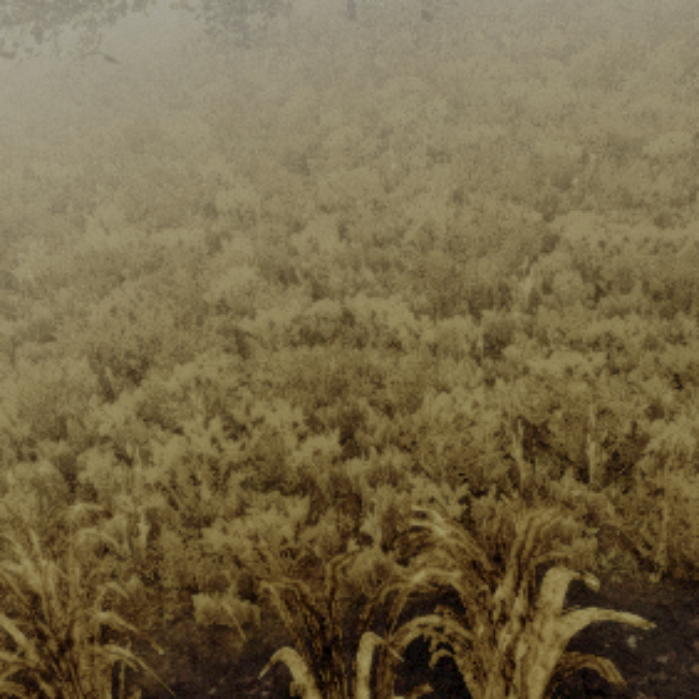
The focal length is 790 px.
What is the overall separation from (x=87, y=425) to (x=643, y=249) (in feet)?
16.8

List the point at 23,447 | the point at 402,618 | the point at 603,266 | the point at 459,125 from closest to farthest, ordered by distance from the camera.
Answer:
the point at 402,618, the point at 23,447, the point at 603,266, the point at 459,125

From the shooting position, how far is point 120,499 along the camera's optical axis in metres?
5.60

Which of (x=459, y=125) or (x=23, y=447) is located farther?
(x=459, y=125)

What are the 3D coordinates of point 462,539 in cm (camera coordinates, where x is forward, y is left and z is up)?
(319, -43, -73)

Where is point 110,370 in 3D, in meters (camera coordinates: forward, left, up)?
(6.87, 2.10, -0.16)

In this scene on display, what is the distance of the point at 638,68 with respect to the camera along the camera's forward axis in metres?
13.6

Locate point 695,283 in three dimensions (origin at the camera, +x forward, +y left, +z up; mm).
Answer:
(6607, -2819, 565)

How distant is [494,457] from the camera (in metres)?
5.46

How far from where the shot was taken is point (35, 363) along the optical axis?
25.4 ft

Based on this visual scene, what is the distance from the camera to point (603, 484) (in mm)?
5492

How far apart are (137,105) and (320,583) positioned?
13.5m

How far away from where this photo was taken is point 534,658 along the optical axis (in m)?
3.41

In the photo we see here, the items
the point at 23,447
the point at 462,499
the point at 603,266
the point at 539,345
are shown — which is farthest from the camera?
the point at 603,266

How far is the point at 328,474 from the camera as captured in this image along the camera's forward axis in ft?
18.2

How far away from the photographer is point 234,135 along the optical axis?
1290 cm

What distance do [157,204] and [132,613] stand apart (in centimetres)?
704

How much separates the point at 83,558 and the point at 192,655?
929 millimetres

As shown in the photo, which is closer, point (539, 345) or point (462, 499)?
point (462, 499)

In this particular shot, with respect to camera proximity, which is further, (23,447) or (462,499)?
(23,447)

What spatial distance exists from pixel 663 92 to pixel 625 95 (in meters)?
0.55

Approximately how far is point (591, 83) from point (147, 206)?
7.12 meters

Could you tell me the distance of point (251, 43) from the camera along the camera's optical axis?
1980 centimetres
